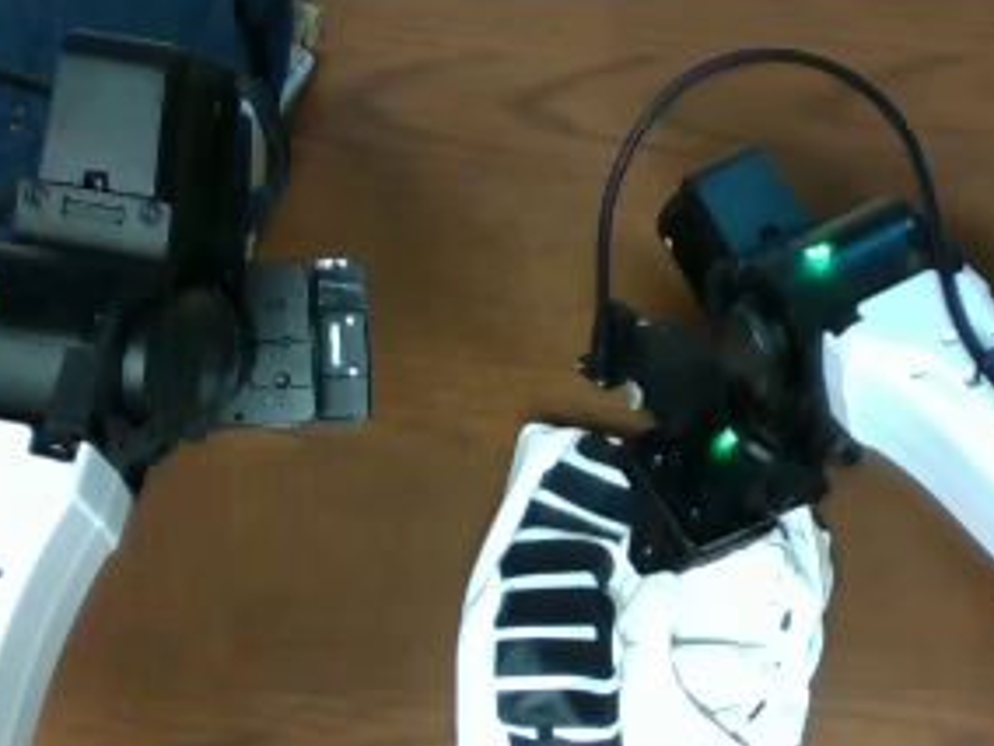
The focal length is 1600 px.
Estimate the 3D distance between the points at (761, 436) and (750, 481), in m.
0.02
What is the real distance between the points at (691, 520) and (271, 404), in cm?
21.3
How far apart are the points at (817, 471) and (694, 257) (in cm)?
14.1
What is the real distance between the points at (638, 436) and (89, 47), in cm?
33.5
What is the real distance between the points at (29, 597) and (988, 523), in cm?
32.1
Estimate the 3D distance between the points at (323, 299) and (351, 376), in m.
0.03
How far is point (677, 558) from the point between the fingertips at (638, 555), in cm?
9.9
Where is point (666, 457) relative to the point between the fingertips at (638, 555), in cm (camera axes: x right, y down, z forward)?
0.9, -4.8, -9.2
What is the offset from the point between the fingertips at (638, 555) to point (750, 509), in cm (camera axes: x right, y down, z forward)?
5.0, -2.3, -9.1
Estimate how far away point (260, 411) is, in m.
0.64
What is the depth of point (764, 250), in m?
0.69
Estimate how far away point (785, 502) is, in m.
0.78
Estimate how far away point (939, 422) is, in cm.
56.4
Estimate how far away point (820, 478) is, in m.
0.80
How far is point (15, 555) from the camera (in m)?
0.43
